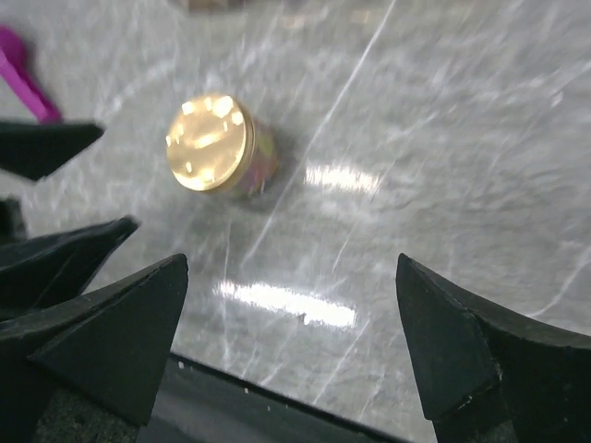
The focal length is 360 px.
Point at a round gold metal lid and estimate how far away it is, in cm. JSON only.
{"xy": [206, 138], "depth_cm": 30.1}
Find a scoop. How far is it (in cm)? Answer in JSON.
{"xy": [38, 103], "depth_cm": 46.1}
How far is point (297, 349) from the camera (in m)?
0.33
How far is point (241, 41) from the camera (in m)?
0.38
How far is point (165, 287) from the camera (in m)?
0.13
